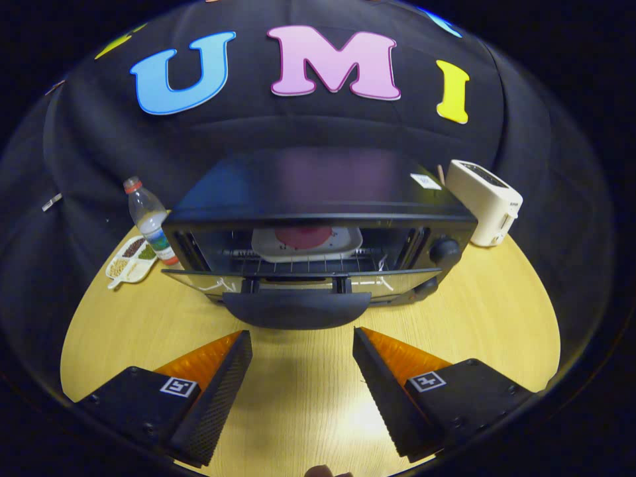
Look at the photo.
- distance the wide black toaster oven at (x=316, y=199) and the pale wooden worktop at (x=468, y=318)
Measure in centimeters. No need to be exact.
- It comes to 33 cm.
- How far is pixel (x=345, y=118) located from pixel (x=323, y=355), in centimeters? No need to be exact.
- About 68 cm apart.
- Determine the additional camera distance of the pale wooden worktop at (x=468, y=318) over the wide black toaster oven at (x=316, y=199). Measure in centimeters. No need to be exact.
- Looks like 8 cm.
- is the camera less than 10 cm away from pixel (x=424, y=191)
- no
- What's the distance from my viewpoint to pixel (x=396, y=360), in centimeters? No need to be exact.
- Somewhere near 9 cm.
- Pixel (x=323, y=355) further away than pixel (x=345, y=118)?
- no
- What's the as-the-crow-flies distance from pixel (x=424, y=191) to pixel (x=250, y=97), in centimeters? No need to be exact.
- About 58 cm, straight-line.
